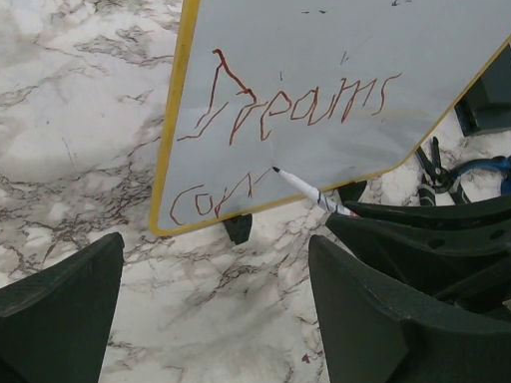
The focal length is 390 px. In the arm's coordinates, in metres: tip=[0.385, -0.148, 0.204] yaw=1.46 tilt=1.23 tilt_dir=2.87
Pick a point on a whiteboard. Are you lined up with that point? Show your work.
Whiteboard: at (319, 67)
Going straight down, the gripper lands at: (128, 285)
Gap right in the image ~ 0.069 m
Gap up in the image ~ 0.111 m
Image right, in the arm's axes = (cos(yaw), sin(yaw)) = (cos(1.46), sin(1.46)) = (0.111, 0.994)
Image up, in the arm's axes = (-sin(yaw), cos(yaw)) = (-0.994, 0.111)
Move = gap right * image right + gap up * image up = 0.069 * (0.111, 0.994) + 0.111 * (-0.994, 0.111) = (-0.103, 0.081) m
Target = tip + move = (0.385, -0.148) + (-0.103, 0.081) = (0.282, -0.067) m
Distance to move = sqrt((-0.103)**2 + 0.081**2) = 0.131 m
Lined up (within 0.02 m)? 0.131 >= 0.02, so no
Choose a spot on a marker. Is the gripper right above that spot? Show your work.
Marker: at (312, 193)
Going straight down, the gripper lands at: (128, 285)
Gap right in the image ~ 0.111 m
Gap up in the image ~ 0.063 m
Image right, in the arm's axes = (cos(yaw), sin(yaw)) = (cos(1.46), sin(1.46)) = (0.111, 0.994)
Image up, in the arm's axes = (-sin(yaw), cos(yaw)) = (-0.994, 0.111)
Move = gap right * image right + gap up * image up = 0.111 * (0.111, 0.994) + 0.063 * (-0.994, 0.111) = (-0.050, 0.117) m
Target = tip + move = (0.385, -0.148) + (-0.050, 0.117) = (0.335, -0.031) m
Distance to move = sqrt((-0.050)**2 + 0.117**2) = 0.127 m
Lined up (within 0.02 m)? 0.127 >= 0.02, so no
